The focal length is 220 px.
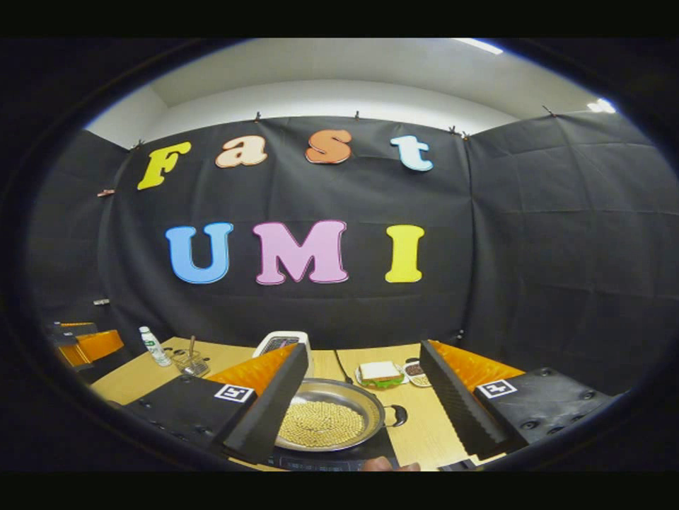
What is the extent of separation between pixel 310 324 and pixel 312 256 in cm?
29.3

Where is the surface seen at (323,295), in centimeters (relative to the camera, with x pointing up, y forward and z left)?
(-16.2, 76.1, 5.9)

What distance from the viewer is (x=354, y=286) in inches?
30.17

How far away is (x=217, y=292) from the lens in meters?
0.74

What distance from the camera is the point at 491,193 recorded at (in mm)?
682

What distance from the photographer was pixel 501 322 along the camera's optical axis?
633 mm

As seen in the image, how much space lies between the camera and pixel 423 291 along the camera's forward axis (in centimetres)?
78.8

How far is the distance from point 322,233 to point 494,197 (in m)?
0.72

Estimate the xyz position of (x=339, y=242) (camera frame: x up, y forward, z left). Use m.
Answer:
(0.049, 0.751, -0.001)

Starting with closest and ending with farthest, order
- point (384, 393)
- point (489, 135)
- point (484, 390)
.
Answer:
point (484, 390), point (384, 393), point (489, 135)

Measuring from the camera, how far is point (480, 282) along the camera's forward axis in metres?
0.76

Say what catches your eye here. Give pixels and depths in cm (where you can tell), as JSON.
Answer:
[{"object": "pot", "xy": [323, 423]}, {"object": "sandwich", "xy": [378, 372], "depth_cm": 47.4}, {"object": "black induction cooktop", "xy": [331, 461]}]

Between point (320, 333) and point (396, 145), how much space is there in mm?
904

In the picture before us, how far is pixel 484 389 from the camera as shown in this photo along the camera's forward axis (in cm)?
5.2

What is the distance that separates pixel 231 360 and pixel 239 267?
0.41 m

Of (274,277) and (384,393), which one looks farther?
(274,277)

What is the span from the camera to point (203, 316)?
74.0 centimetres
